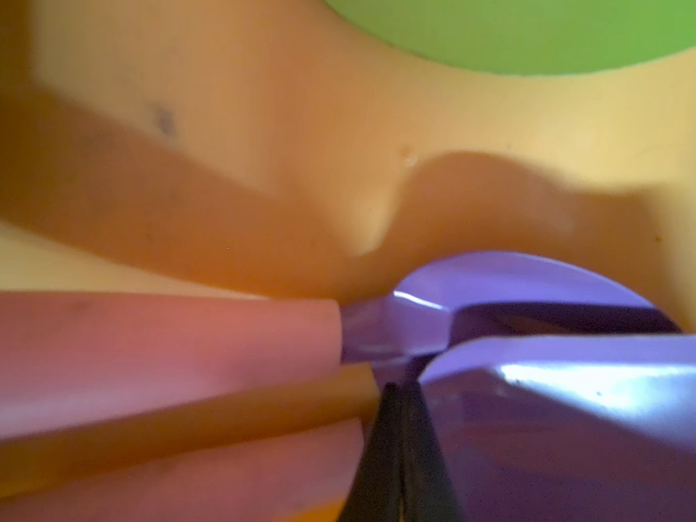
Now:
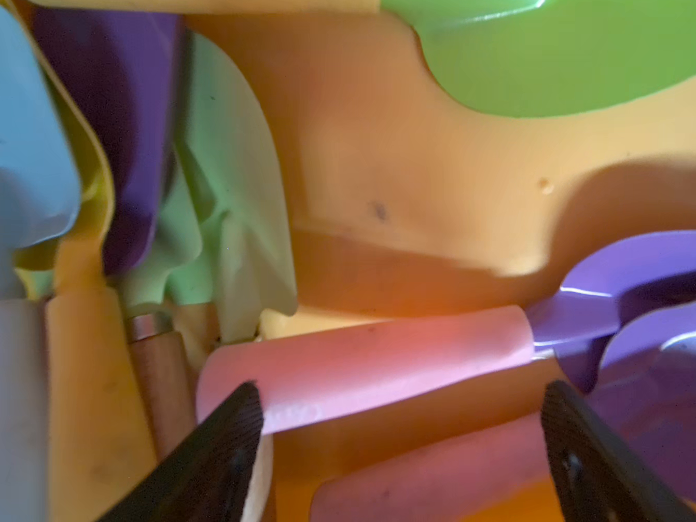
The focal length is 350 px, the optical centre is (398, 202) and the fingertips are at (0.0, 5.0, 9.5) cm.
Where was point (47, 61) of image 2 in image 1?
out of view
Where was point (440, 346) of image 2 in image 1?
[201, 346]
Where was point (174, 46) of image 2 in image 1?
out of view
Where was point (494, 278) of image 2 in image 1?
[316, 255]
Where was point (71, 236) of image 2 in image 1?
out of view
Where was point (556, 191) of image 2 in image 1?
[418, 165]
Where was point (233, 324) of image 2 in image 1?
out of view
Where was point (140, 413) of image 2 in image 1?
out of view
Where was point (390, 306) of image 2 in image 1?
[161, 263]
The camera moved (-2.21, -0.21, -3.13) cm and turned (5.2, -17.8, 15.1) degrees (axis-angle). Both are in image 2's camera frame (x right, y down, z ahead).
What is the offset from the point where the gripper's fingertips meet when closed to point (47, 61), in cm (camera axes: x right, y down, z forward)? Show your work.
In image 1: out of view, so can't triangulate
Depth ≈ 11.1 cm
Right of the camera ≈ -11.2 cm
Down from the camera ≈ -4.2 cm
From the fingertips = (right, down, depth) - fingertips = (-11.2, -4.2, 11.1) - (0.0, 5.0, 9.5) = (-11.2, -9.2, 1.6) cm
Between the fingers? no
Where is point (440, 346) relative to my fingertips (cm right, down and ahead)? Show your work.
In image 1: (201, 346)
Lens distortion: small
Corrected for the turn = (201, 346) rotated by (-5.2, 17.8, -15.1) degrees = (364, 399)
Shift in x = 364 - 440 = -76 px
Pixels from centre = 364 - 398 = -34 px
Depth = (focal length · move right - pixels from centre · move ahead) / shift = (350 · (-2.21) - (-34) · (-3.13)) / (-76) = (-773.5 - 106.42) / (-76) = -879.92 / (-76) = 11.6 cm
Right of the camera ≈ 1.4 cm
Down from the camera ≈ 4.5 cm
From the fingertips = (right, down, depth) - fingertips = (1.4, 4.5, 11.6) - (0.0, 5.0, 9.5) = (1.4, -0.5, 2.1) cm
Between the fingers? no
